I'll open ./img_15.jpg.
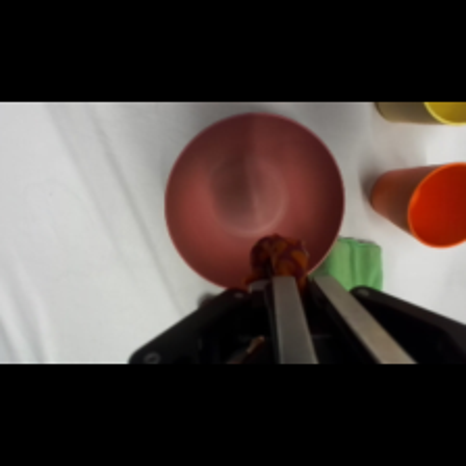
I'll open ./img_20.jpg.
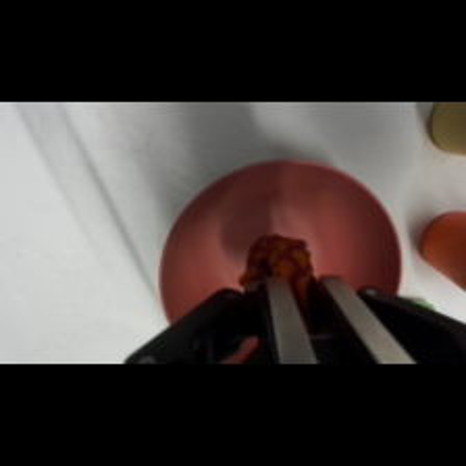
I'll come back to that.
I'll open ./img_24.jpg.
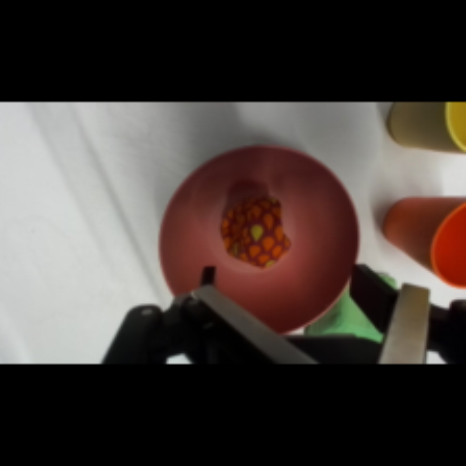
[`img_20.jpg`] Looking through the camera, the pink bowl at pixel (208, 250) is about twenty-three centimetres away.
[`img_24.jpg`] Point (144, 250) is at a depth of twenty-eight centimetres.
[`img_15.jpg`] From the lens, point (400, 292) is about thirty-four centimetres away.
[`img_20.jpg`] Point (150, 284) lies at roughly twenty-five centimetres from the camera.
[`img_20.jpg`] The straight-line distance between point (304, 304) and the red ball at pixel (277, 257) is three centimetres.
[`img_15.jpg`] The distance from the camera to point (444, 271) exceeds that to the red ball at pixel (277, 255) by twenty centimetres.
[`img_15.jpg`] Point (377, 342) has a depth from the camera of seven centimetres.
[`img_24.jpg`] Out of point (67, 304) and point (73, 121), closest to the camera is point (73, 121).
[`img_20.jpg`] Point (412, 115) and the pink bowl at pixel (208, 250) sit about twenty-one centimetres from each other.
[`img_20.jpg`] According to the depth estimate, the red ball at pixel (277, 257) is thirteen centimetres from the camera.
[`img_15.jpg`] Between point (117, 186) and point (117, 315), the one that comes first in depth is point (117, 186).
